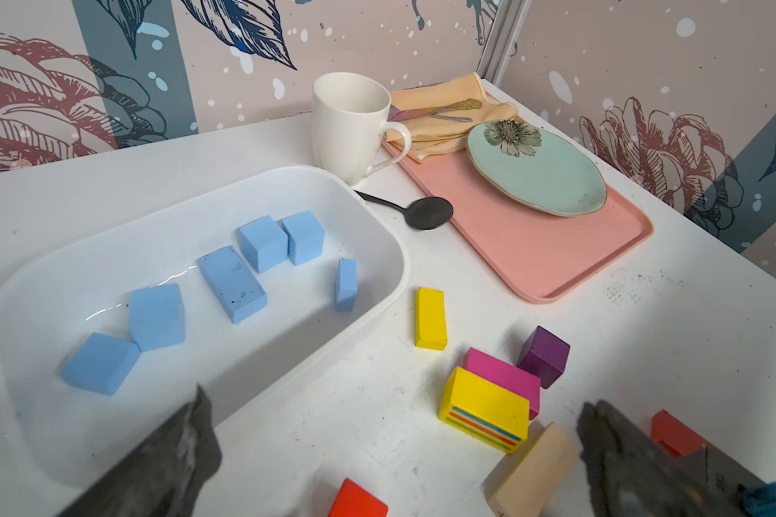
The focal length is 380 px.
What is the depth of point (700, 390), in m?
0.353
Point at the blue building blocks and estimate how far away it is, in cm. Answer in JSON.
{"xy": [232, 284], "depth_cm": 31.1}
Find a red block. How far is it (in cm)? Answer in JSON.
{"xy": [356, 514], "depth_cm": 21.2}
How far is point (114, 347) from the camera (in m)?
0.259
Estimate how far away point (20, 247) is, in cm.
31.3
